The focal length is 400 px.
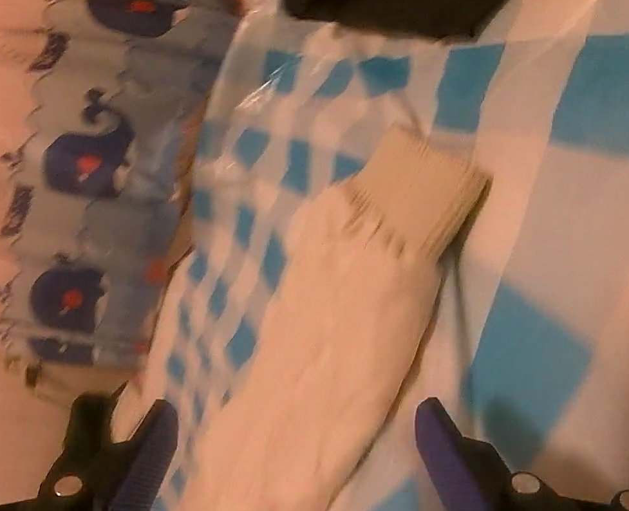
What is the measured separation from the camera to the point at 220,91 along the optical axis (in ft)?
1.600

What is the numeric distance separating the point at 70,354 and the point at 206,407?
25.60 inches

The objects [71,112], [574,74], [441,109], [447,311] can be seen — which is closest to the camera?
[574,74]

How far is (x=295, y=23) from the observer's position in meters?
0.421

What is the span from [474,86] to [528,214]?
0.277 feet

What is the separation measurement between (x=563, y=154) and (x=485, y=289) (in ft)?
0.204

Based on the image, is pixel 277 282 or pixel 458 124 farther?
pixel 277 282

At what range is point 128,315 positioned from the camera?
3.333 feet

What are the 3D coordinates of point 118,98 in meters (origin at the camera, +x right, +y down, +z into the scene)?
(-0.435, -0.371, 0.766)

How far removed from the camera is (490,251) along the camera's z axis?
150mm

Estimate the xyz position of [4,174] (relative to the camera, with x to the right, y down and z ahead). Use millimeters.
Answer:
(-760, -230, 742)

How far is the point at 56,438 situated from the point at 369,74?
1.547m

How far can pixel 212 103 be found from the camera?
1.633 ft

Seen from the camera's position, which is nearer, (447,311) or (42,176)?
(447,311)

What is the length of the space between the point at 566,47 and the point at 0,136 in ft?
3.451

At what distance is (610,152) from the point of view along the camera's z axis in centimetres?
9.9

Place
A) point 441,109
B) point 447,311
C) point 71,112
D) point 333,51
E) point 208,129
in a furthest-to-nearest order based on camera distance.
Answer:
1. point 71,112
2. point 208,129
3. point 333,51
4. point 441,109
5. point 447,311

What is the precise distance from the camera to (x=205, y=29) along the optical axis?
29.53 inches

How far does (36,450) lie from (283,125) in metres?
1.441

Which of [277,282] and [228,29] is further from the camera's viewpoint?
[228,29]

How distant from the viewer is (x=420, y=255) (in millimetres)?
173

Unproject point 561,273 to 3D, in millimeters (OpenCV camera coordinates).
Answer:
(83, 3, 113)

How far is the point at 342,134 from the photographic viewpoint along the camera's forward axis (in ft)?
1.061
